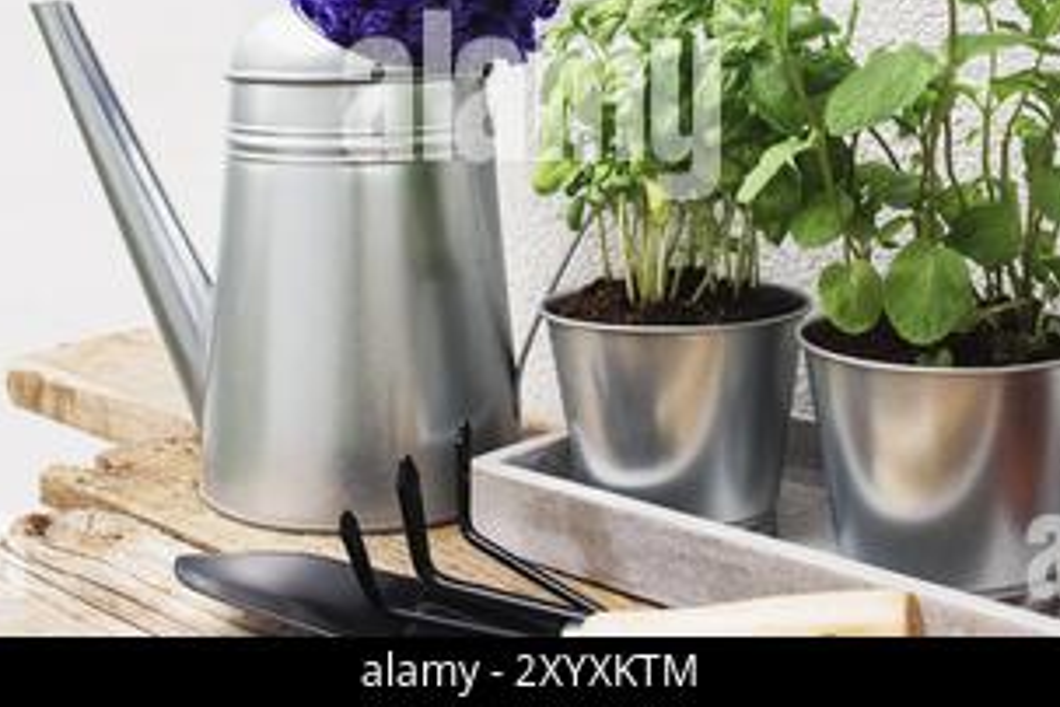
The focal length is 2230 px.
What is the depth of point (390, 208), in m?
1.056
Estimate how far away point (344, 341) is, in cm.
105.0
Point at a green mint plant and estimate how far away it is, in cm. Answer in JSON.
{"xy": [974, 138], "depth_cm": 97.1}
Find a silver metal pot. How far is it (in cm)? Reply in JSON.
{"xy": [953, 463], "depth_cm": 89.3}
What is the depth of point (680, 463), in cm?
98.1
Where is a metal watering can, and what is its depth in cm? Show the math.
Location: (320, 278)
Opposite edges: (243, 40), (432, 516)
Span in pixels = √((432 - 243)² + (516 - 40)²) = 512 px
Actual span ≈ 24.4 cm
Distance = focal length · actual span / span in pixels = 2230 · 24.4 / 512 = 106.3 cm
